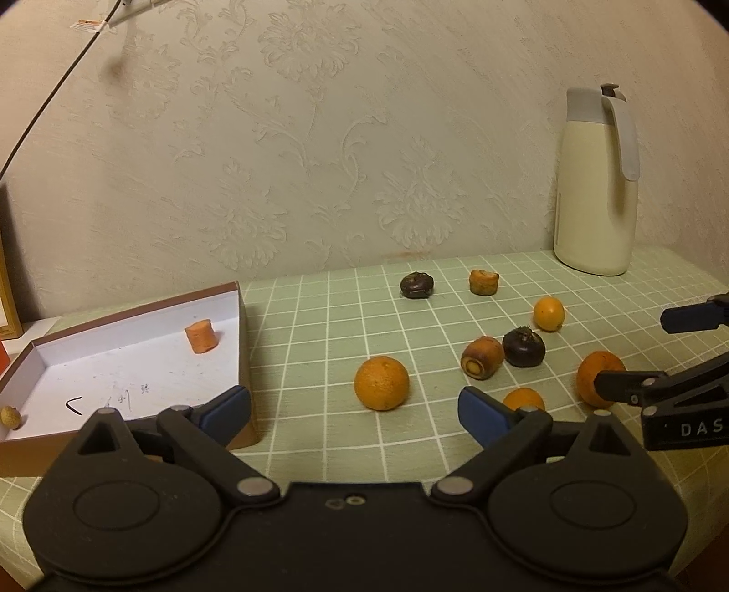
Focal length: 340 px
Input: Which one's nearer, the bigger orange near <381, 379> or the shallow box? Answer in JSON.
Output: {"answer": "bigger orange"}
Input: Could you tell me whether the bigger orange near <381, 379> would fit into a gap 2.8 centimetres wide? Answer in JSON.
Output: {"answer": false}
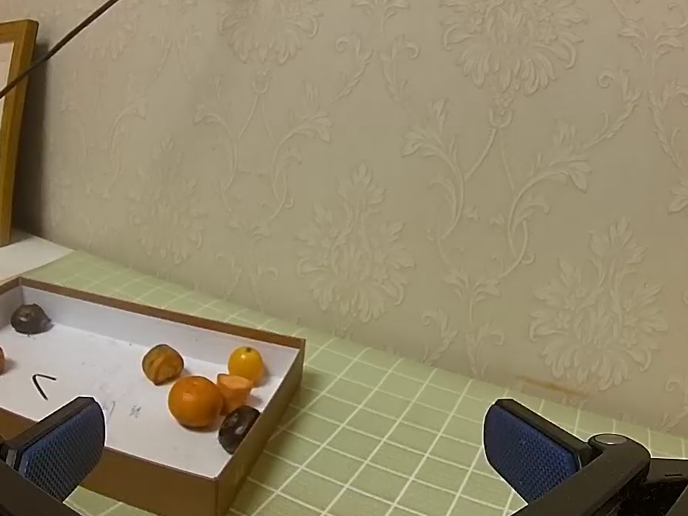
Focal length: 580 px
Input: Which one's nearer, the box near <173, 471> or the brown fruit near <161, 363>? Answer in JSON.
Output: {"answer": "box"}
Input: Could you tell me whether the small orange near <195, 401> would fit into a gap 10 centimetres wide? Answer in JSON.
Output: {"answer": true}
